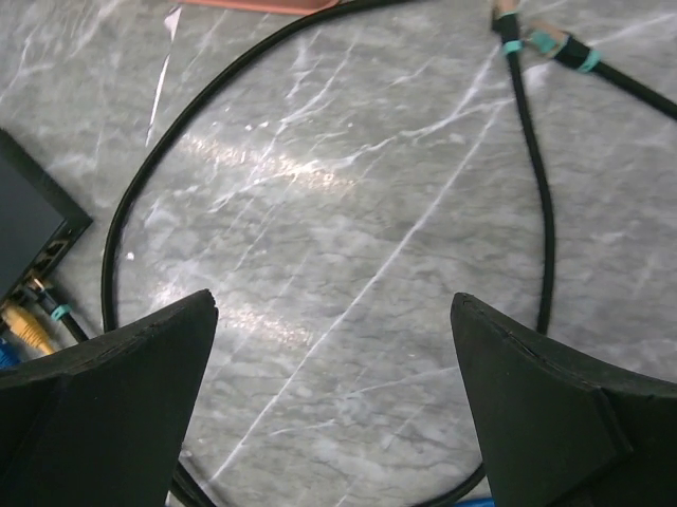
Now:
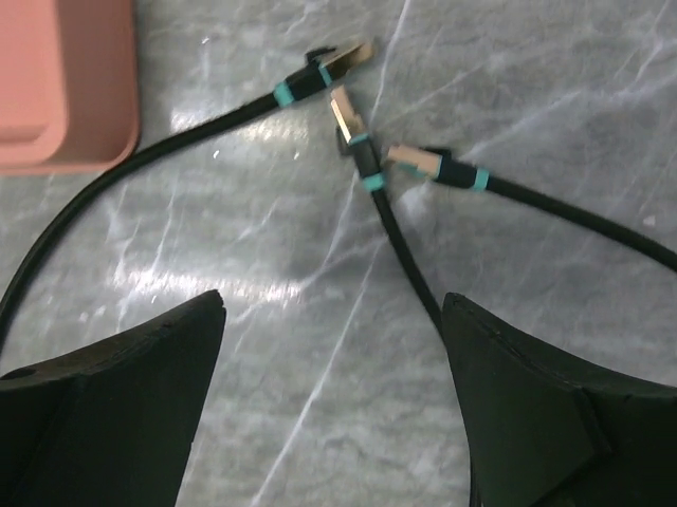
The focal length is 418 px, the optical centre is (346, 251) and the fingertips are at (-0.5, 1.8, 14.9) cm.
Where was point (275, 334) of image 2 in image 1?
[400, 165]
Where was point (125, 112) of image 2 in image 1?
out of view
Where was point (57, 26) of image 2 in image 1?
out of view
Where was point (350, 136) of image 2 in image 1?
[501, 13]
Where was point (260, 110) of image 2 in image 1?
out of view
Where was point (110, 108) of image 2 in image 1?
out of view
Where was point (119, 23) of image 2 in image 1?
out of view
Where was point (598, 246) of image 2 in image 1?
[673, 133]
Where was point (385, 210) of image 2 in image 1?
[517, 74]
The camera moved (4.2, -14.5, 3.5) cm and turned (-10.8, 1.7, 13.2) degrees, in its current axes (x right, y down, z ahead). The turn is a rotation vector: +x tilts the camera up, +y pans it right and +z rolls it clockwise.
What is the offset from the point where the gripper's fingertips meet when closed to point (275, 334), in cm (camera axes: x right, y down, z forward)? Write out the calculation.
Same point in image 1: (400, 165)
Lens distortion: small
With the camera's turn undone = (400, 165) rotated by (10.8, -1.7, -13.2) degrees = (359, 70)
Parallax in y = 70 - 334 = -264 px
Pixels from centre = 70 - 251 = -181 px
Depth = (focal length · move down - pixels from centre · move ahead) / parallax = (418 · (-14.5) - (-181) · 3.5) / (-264) = (-6061 - (-633.5)) / (-264) = -5427.5 / (-264) = 20.6 cm
Right of the camera = (x - centre x) · depth / focal length = (275 - 346) · 20.6 / 418 = -3.5 cm
Down from the camera = (y - centre y) · depth / focal length = (334 - 251) · 20.6 / 418 = 4.1 cm
Offset = (right, down, depth) - fingertips = (-3.5, 4.1, 20.6) - (-0.5, 1.8, 14.9) = (-3.0, 2.3, 5.7) cm
If I closed now, would that point be between the fingertips? no
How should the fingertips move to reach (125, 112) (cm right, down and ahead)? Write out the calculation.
Same point in image 1: out of view, so can't triangulate
Depth by eye ≈ 17.6 cm
Right of the camera = (x - centre x) · depth / focal length = (125 - 346) · 17.6 / 418 = -9.3 cm
Down from the camera = (y - centre y) · depth / focal length = (112 - 251) · 17.6 / 418 = -5.9 cm
Offset = (right, down, depth) - fingertips = (-9.3, -5.9, 17.6) - (-0.5, 1.8, 14.9) = (-8.8, -7.7, 2.7) cm
If I closed now, would that point be between the fingertips? no
